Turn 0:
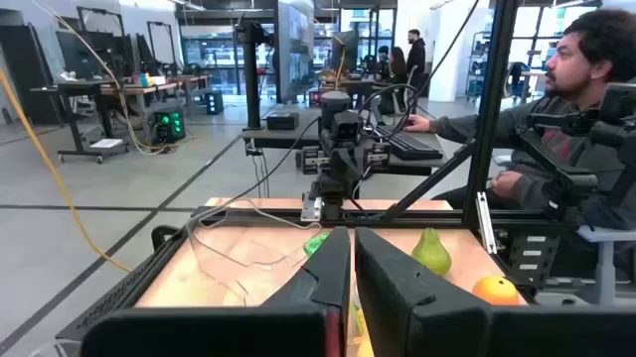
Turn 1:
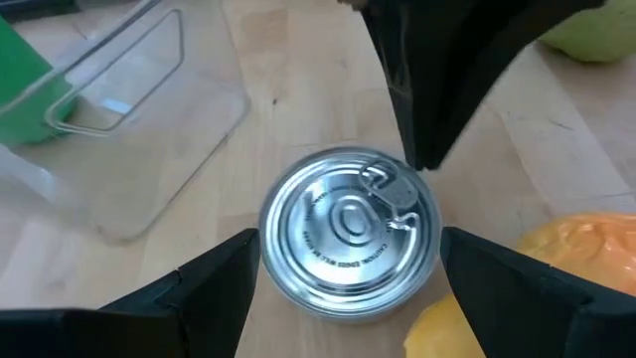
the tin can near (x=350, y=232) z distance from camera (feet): 0.5
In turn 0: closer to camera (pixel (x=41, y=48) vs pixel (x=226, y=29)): pixel (x=41, y=48)
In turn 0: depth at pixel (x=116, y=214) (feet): 8.4
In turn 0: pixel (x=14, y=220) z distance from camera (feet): 8.0
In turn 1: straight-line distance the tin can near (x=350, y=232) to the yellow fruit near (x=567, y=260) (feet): 0.3
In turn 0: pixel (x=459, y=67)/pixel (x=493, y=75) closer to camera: pixel (x=493, y=75)
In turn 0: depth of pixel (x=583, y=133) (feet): 2.2
